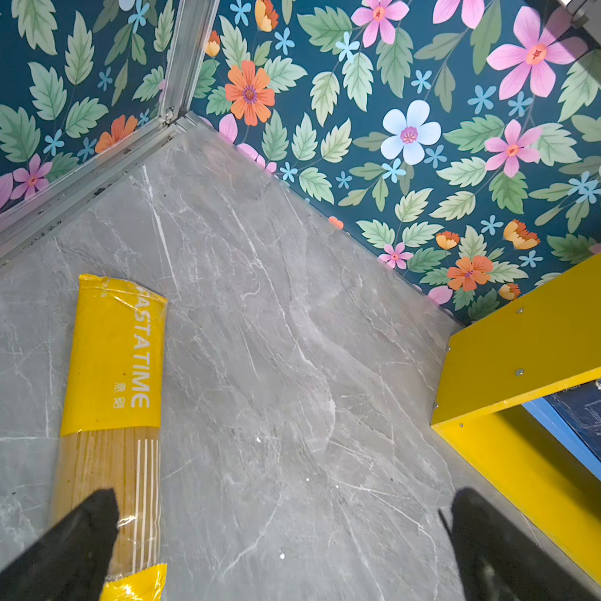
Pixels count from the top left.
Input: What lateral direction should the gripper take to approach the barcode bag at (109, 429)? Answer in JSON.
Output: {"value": "left"}
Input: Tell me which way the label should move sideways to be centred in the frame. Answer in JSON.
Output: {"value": "right"}
